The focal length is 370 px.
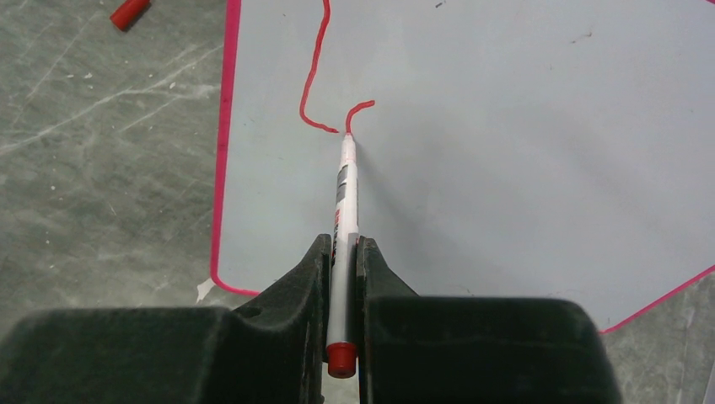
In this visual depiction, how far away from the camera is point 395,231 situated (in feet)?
0.88

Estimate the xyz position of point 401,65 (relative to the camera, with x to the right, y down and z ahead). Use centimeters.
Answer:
(1.9, -6.7, 18.1)

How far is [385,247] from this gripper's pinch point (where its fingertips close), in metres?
0.13

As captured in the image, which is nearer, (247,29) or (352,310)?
(352,310)

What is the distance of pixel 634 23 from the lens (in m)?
0.17

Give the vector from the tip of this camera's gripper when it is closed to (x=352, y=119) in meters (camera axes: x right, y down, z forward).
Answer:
(-0.001, -0.064, 0.053)

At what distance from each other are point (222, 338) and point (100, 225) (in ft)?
1.11

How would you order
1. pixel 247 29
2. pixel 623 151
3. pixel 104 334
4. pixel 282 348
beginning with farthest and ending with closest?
pixel 623 151 → pixel 247 29 → pixel 282 348 → pixel 104 334

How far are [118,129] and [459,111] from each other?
11.65 inches

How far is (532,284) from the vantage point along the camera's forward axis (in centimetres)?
32.7

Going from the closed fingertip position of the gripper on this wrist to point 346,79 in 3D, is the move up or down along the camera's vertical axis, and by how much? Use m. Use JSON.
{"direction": "up", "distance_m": 0.080}

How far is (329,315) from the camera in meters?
0.12

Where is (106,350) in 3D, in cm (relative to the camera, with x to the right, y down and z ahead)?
(-2.2, 1.3, 3.1)

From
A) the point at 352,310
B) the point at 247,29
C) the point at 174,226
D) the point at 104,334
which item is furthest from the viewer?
the point at 174,226

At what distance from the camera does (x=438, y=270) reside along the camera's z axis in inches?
12.02

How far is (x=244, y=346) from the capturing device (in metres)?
0.04

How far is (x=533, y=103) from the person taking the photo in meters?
0.20

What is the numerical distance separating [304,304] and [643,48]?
8.09 inches

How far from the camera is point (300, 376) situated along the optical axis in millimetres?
77

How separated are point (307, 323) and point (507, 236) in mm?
227

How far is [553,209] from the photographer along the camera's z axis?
259 mm

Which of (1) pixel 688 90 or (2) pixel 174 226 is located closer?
(1) pixel 688 90

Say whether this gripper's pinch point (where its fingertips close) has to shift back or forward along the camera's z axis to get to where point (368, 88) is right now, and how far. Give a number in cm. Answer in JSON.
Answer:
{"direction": "forward", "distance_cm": 4.0}

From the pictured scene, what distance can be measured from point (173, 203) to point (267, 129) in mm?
175

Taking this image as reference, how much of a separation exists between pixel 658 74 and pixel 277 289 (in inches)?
8.63

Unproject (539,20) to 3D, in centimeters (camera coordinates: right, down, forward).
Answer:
(8.1, -8.4, 16.9)

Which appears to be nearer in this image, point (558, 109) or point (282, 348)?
point (282, 348)
